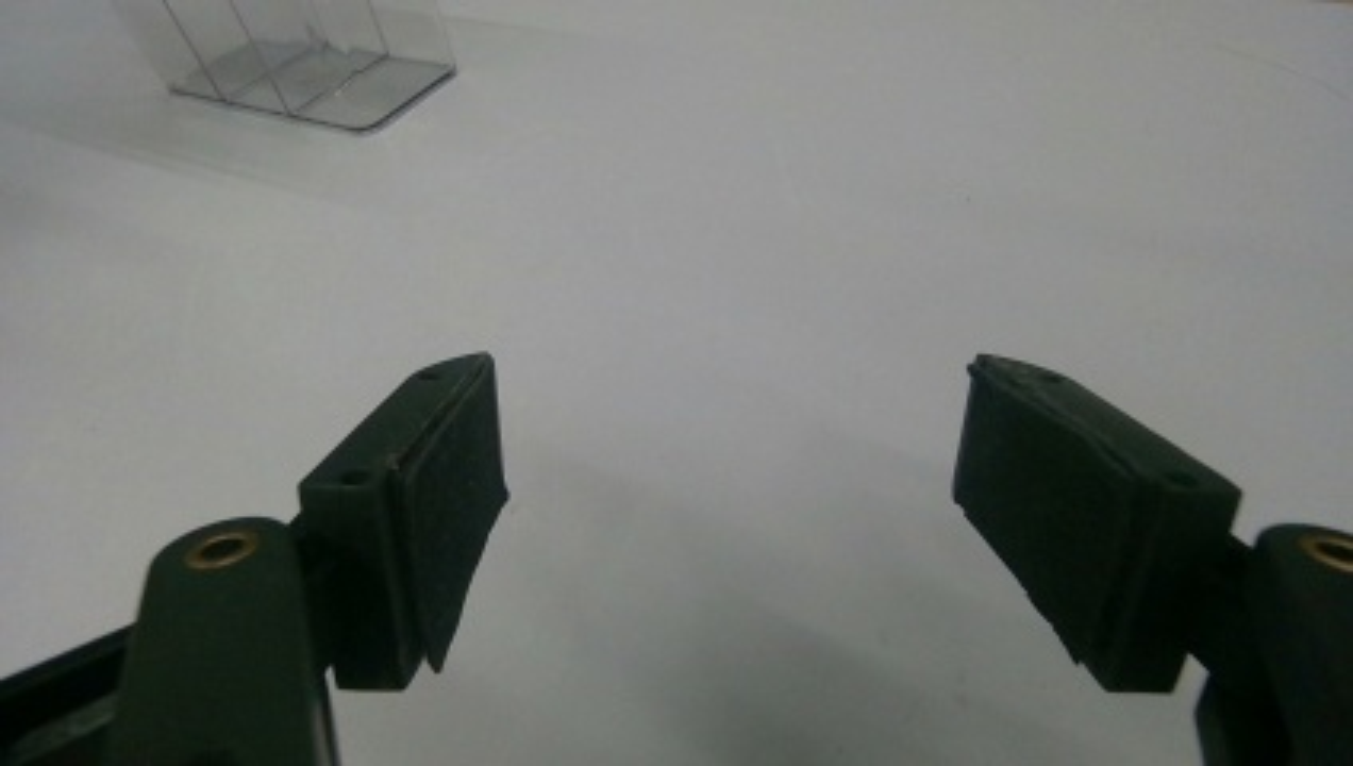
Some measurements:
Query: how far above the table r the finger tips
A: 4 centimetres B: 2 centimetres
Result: A
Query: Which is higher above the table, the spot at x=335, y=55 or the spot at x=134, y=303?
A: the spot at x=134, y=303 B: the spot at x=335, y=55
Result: B
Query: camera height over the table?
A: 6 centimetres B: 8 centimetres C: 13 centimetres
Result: C
